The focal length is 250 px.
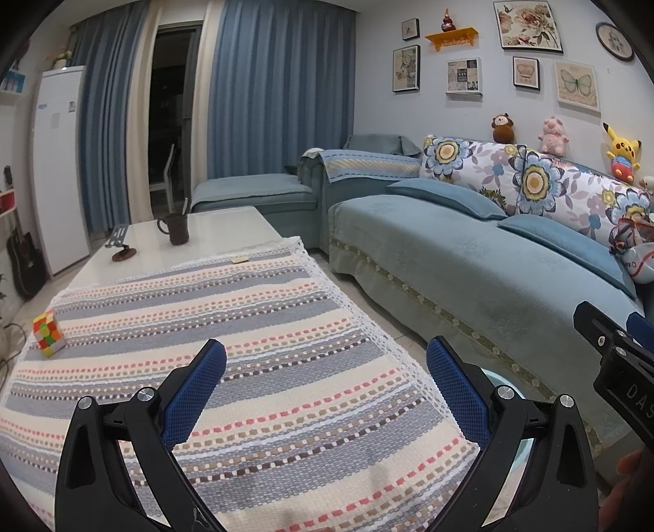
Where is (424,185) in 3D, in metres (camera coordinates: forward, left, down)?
(1.180, -0.503, -0.438)

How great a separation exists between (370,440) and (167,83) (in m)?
3.47

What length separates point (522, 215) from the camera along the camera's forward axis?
0.81 m

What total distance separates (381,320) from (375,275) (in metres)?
0.19

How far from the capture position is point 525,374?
1.573 feet

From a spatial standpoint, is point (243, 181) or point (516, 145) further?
point (243, 181)

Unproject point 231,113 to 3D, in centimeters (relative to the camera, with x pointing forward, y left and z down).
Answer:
(183.0, 85.6, -142.0)

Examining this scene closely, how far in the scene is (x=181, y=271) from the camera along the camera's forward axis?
51.1 cm

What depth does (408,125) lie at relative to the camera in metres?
1.75

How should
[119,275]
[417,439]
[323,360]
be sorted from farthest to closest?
[119,275] > [323,360] > [417,439]

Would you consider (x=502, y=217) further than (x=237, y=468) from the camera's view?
Yes

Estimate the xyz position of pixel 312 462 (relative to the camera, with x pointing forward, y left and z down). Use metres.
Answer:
(0.185, 0.013, 0.178)

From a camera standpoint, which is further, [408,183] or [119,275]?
[408,183]

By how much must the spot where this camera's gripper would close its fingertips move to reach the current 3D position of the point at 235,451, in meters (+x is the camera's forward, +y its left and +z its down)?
(0.056, 0.088, 0.140)

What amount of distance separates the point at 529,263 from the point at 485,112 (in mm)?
1212

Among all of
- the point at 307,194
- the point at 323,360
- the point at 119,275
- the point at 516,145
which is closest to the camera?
the point at 323,360

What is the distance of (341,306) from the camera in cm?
42.2

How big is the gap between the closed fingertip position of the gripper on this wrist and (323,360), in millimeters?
200

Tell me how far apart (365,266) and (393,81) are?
5.927 ft

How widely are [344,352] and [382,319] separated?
0.74 meters

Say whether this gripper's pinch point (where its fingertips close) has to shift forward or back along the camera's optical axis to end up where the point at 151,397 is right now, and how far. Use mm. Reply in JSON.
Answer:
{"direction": "back", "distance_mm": 71}

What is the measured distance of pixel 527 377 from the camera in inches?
18.67

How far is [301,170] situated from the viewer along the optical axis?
1.51m

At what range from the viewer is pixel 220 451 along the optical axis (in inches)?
7.22

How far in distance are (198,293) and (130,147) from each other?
209.1 cm

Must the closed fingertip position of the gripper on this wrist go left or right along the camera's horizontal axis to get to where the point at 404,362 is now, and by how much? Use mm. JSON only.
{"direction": "right", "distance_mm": 103}

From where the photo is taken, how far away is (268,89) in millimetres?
1863
